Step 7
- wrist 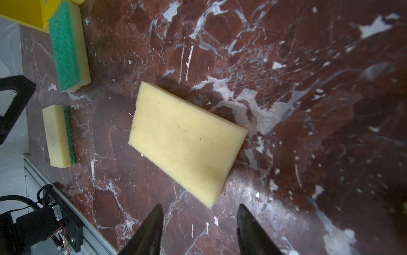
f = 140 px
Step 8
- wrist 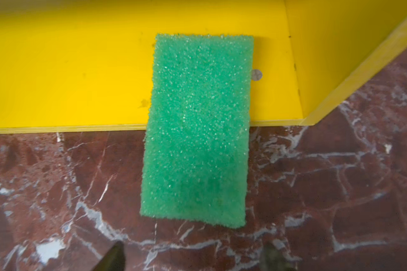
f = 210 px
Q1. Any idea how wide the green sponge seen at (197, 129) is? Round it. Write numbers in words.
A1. Seven centimetres

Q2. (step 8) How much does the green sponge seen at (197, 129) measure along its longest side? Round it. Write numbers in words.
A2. Twelve centimetres

